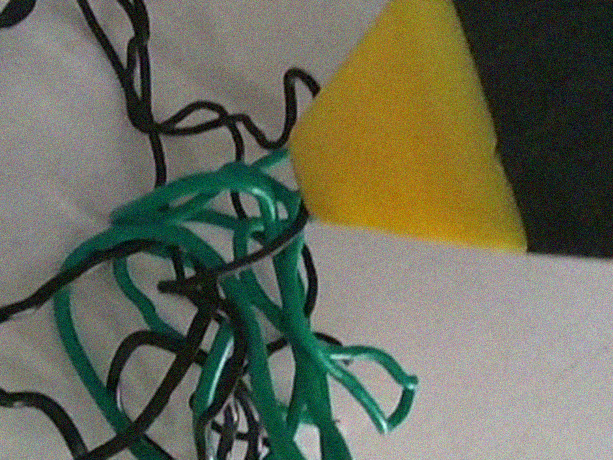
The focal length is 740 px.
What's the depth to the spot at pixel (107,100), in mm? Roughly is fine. 143 millimetres
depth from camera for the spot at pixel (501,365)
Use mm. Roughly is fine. 194 millimetres
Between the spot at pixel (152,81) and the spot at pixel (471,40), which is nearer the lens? the spot at pixel (471,40)
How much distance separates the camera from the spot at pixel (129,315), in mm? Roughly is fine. 147 millimetres
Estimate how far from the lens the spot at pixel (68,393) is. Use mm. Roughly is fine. 142 millimetres
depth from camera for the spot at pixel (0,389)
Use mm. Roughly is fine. 135 millimetres
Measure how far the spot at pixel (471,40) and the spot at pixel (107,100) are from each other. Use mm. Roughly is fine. 83 millimetres
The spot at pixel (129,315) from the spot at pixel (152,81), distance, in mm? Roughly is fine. 47 millimetres
